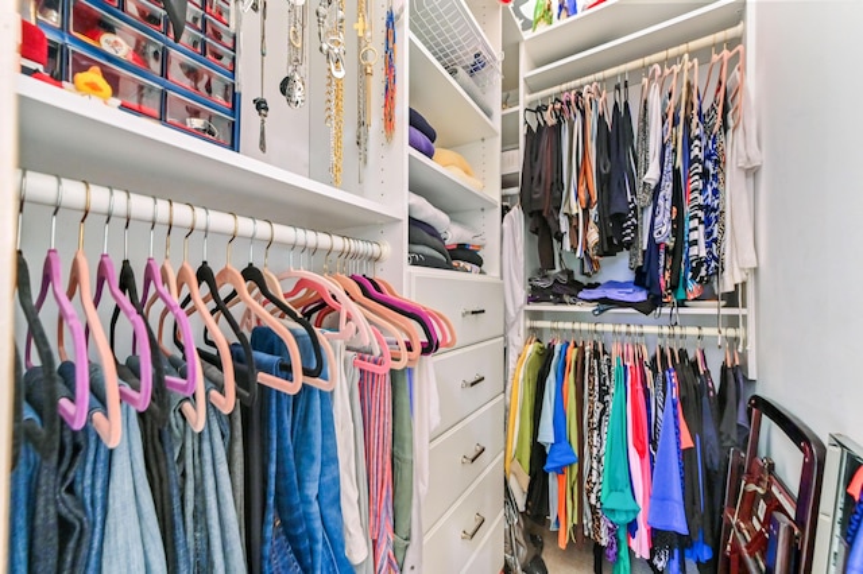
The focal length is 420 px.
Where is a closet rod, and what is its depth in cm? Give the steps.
Location: (184, 216)
Opposite edges: (19, 183), (389, 253)
Apparent span = √((389 - 19)² + (253 - 183)²) = 377 px
True span ≈ 56.6 cm
Depth = focal length · true span / apparent span = 420 · 56.6 / 377 = 63.1 cm
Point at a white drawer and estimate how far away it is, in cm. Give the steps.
Location: (461, 458)
Opposite edges: (422, 523), (502, 395)
Apparent span = √((502 - 422)² + (523 - 395)²) = 151 px
True span ≈ 41.9 cm
Depth = focal length · true span / apparent span = 420 · 41.9 / 151 = 116.5 cm
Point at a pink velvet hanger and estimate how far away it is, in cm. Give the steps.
Location: (100, 341)
Opposite edges: (84, 182), (113, 446)
Apparent span = √((113 - 84)² + (446 - 182)²) = 266 px
True span ≈ 28.9 cm
Depth = focal length · true span / apparent span = 420 · 28.9 / 266 = 45.6 cm
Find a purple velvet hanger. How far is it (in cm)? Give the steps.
Location: (73, 326)
Opposite edges: (57, 178), (78, 429)
Apparent span = √((78 - 57)² + (429 - 178)²) = 252 px
True span ≈ 26.8 cm
Depth = focal length · true span / apparent span = 420 · 26.8 / 252 = 44.7 cm
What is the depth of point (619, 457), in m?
1.352
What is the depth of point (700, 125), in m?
1.290
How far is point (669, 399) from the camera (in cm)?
130.3
